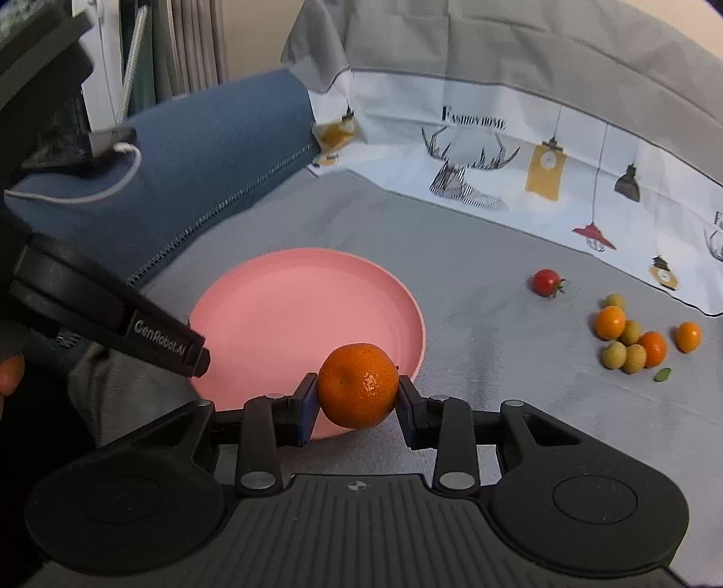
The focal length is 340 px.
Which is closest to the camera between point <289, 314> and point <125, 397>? Pretty sure it's point <125, 397>.
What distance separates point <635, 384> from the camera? I'd say 25.2 centimeters.
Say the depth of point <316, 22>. Roughly 48.1 centimeters.
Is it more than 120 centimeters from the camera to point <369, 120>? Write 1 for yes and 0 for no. 0
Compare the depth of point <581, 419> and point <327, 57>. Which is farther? point <327, 57>
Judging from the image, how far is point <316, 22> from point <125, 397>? Best guess: 67.9 centimeters.
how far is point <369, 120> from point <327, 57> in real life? The distance is about 15.2 centimeters.
